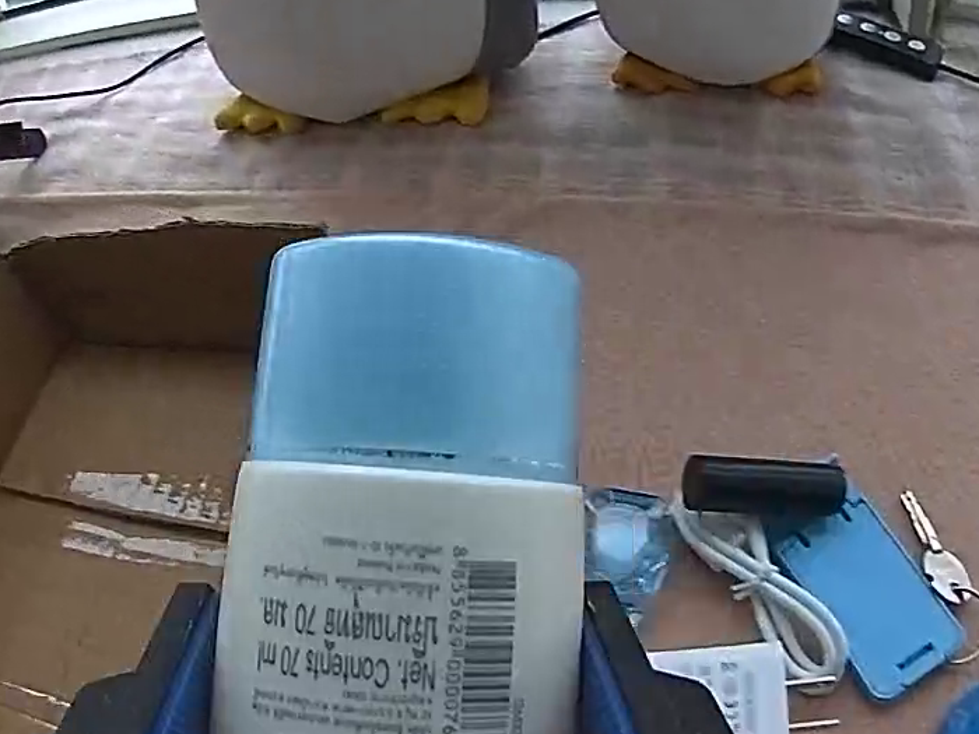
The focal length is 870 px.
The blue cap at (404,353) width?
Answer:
About 2.8 cm, judging by the image.
